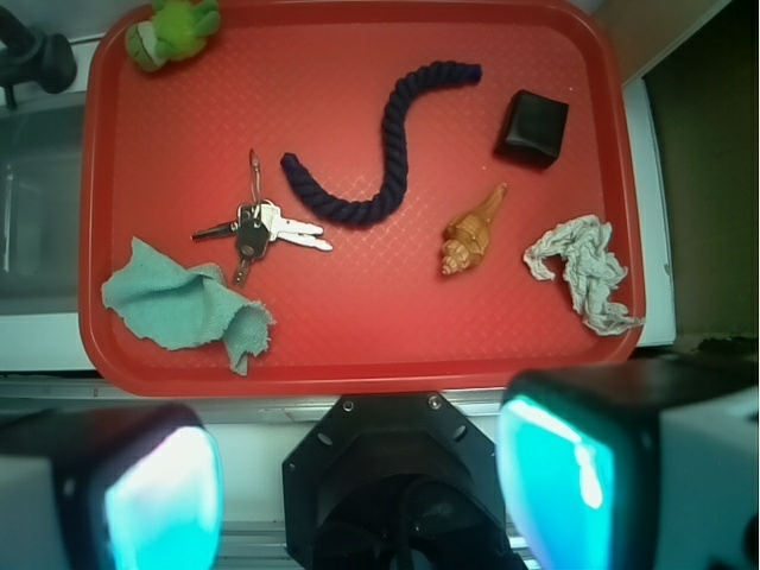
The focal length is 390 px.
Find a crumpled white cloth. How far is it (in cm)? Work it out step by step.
Pixel: (582, 271)
Edge pixels: (560, 223), (600, 335)
Apparent size = sqrt((600 - 560)^2 + (335 - 223)^2) = 119 px
Physical size: about 8.7 cm
Depth = focal length * physical size / apparent size = 390 * 8.7 / 119 = 28.5 cm
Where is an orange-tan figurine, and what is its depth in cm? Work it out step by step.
Pixel: (472, 232)
Edge pixels: (452, 222), (489, 233)
Apparent size = sqrt((489 - 452)^2 + (233 - 222)^2) = 39 px
Physical size: about 2.8 cm
Depth = focal length * physical size / apparent size = 390 * 2.8 / 39 = 28.0 cm
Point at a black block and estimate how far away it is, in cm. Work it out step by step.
Pixel: (533, 126)
Edge pixels: (522, 163), (544, 97)
Apparent size = sqrt((544 - 522)^2 + (163 - 97)^2) = 70 px
Physical size: about 4.9 cm
Depth = focal length * physical size / apparent size = 390 * 4.9 / 70 = 27.3 cm
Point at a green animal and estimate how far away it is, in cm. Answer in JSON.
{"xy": [172, 31], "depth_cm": 26.4}
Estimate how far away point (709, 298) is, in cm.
26.2
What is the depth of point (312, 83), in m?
0.291
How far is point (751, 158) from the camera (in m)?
0.217
